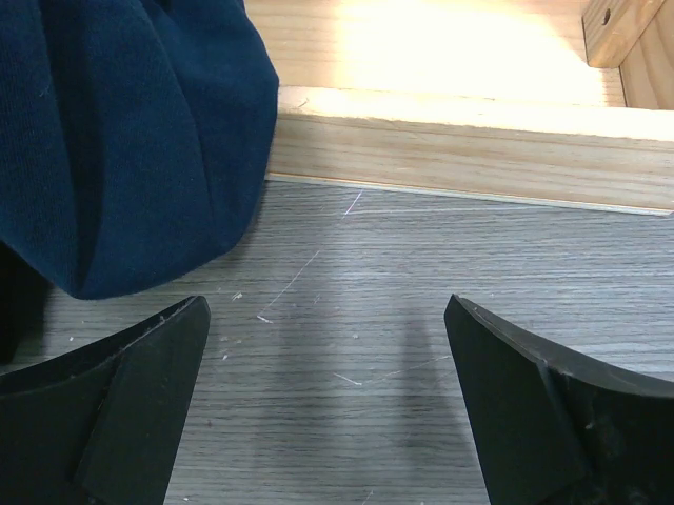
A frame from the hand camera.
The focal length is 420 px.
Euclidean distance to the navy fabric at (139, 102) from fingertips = 8.9 centimeters.
